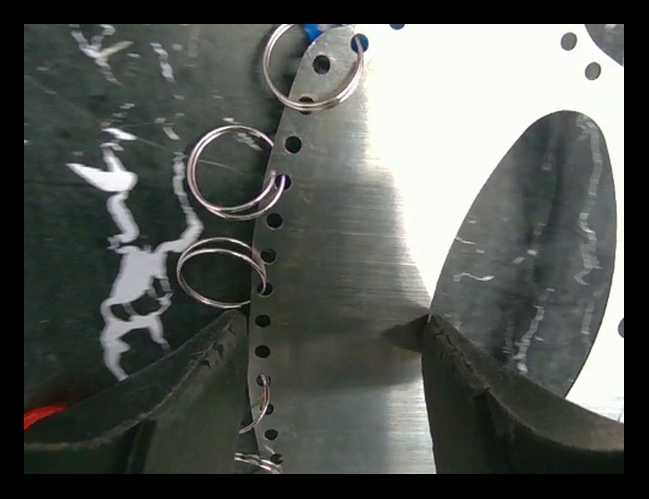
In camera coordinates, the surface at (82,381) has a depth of fourteen centimetres.
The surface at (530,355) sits nineteen centimetres from the camera.
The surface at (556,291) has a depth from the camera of eighteen centimetres.
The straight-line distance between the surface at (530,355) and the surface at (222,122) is fourteen centimetres.
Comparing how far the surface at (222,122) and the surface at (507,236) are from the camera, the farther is the surface at (507,236).
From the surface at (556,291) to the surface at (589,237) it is two centimetres.
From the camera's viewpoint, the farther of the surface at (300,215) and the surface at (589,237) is the surface at (589,237).
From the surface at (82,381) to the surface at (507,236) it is thirteen centimetres.
